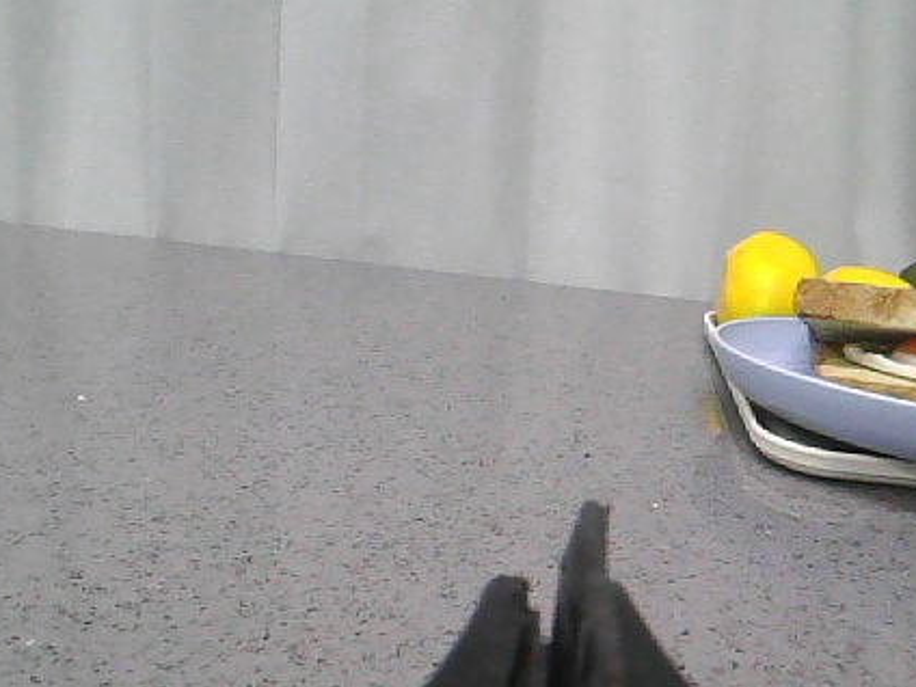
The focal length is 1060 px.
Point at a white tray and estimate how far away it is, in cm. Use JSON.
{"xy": [824, 456], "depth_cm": 45.4}
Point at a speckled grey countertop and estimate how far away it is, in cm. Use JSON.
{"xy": [221, 487], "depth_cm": 39.4}
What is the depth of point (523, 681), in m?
0.101
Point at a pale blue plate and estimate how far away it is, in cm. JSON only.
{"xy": [910, 407], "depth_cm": 42.3}
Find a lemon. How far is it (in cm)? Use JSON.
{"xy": [763, 273], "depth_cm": 63.7}
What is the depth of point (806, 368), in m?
0.555
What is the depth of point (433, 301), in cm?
70.6
